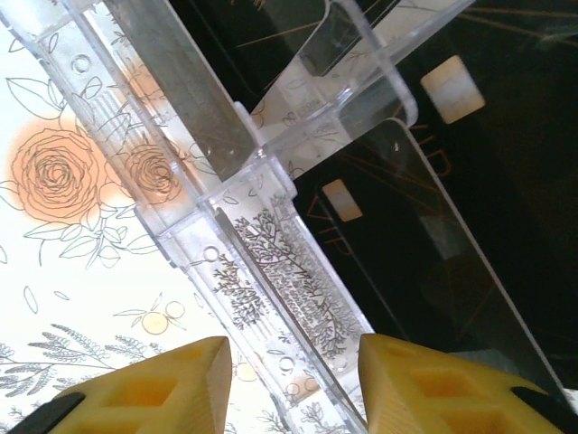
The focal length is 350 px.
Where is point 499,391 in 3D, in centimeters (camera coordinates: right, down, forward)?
(3.7, 3.1, 6.2)

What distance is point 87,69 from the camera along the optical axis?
0.150 m

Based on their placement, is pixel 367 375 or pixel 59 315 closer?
pixel 367 375

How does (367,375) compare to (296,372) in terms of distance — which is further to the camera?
(296,372)

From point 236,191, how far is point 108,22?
0.295 feet

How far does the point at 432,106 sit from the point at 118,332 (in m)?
0.157

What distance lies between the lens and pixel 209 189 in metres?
0.156

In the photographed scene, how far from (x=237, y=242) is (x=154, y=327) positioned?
0.054m

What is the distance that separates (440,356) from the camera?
0.075m

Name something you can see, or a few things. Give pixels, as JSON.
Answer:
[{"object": "black credit cards", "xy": [470, 198]}, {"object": "clear plastic stand", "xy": [225, 172]}]

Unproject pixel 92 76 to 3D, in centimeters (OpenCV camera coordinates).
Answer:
(-8.6, -6.0, 15.0)

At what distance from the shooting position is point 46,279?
0.155m

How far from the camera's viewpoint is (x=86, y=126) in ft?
0.497

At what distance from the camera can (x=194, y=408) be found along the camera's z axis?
0.205 feet

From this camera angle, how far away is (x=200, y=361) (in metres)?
0.076

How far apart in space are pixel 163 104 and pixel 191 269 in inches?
2.89

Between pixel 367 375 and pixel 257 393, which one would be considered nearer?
pixel 367 375

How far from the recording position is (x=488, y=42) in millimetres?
61
